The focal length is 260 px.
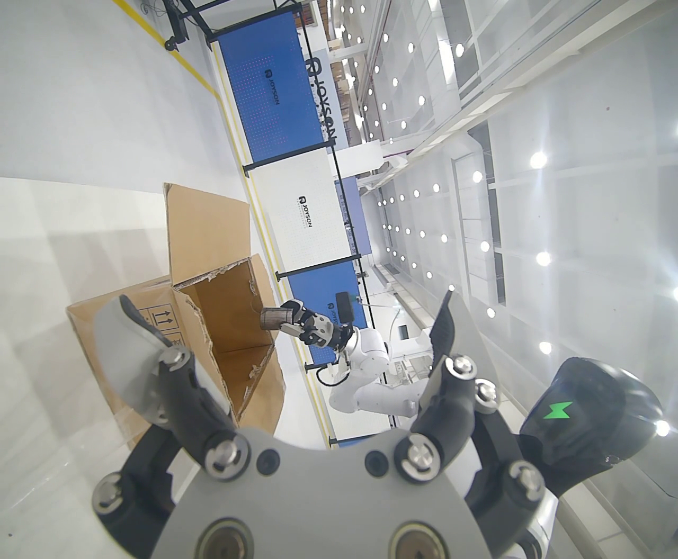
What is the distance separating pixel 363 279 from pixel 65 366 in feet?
10.832

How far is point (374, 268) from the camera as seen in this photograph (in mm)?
7738

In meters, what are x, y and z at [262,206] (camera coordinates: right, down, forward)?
(-0.780, -0.985, 3.217)

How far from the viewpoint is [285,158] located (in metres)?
3.012

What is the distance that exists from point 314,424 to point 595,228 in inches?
185.56

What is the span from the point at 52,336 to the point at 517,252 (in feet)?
18.800

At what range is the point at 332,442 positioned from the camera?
13.427 ft

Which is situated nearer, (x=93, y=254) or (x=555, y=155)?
(x=93, y=254)

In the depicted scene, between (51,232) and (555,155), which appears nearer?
(51,232)

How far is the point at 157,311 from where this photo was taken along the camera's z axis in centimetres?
31.5

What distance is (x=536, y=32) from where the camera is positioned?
2936 mm

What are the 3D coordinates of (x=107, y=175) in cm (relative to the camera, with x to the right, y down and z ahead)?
(-101.1, -50.9, 113.0)

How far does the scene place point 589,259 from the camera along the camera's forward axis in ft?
10.880

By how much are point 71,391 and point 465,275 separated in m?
6.710

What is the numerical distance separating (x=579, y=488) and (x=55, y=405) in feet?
18.086

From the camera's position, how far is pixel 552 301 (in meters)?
4.025

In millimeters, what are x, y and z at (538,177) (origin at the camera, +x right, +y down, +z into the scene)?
(3354, -1670, 3766)

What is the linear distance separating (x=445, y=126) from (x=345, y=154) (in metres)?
2.126

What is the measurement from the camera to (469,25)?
3.843 m

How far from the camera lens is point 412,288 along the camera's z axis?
303.34 inches

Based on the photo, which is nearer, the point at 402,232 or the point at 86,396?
the point at 86,396

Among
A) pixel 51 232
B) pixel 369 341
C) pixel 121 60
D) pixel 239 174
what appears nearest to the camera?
pixel 51 232

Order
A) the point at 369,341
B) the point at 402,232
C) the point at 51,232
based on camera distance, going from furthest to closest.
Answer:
1. the point at 402,232
2. the point at 369,341
3. the point at 51,232
